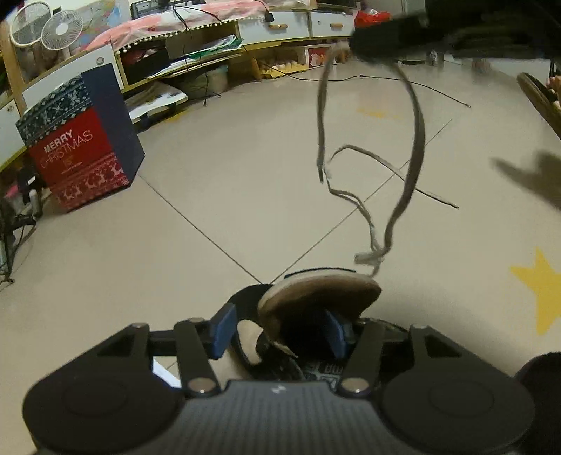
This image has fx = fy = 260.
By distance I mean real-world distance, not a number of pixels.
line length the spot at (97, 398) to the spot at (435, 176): 21.0 inches.
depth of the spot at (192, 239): 14.9 inches.
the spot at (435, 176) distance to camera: 16.5 inches.
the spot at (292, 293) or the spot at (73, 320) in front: The spot at (292, 293).
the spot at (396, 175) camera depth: 17.0 inches.
